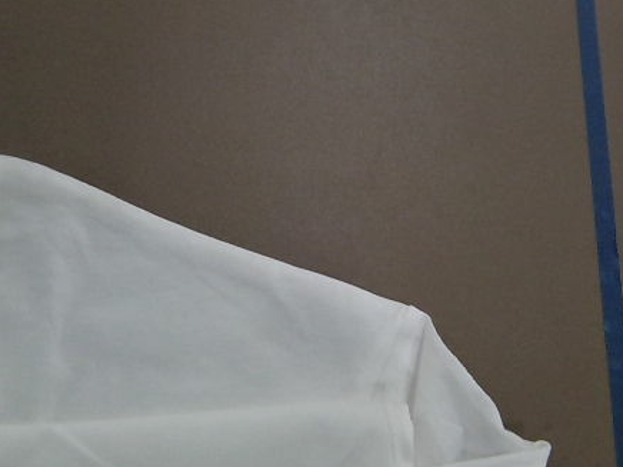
Prompt: If I'm looking through this camera, how far away is the spot at pixel (x=392, y=34)? Use inches.
Response: about 12.1 in

Prompt: Camera-to-spot at pixel (x=316, y=94) range? Use inches.
Response: about 11.5 in

Prompt: Find the distance between the spot at pixel (x=295, y=6) and the camera. Use inches.
Response: about 12.0 in

Prompt: I want to know how far the spot at pixel (x=569, y=190) is from the camera. Use inches.
Response: about 11.7 in

Prompt: What's the depth to the spot at pixel (x=156, y=53)? Use inches.
Response: about 11.4 in

Prompt: What's the range from the camera to the spot at pixel (x=407, y=274)? Use inches.
Response: about 10.8 in

Prompt: Along the viewing direction, how far away is the spot at pixel (x=106, y=442)? Use inches.
Response: about 9.3 in

Prompt: What is the distance between the spot at pixel (x=569, y=190) and the spot at pixel (x=156, y=53), measured point to point? Use inches.
Response: about 7.5 in

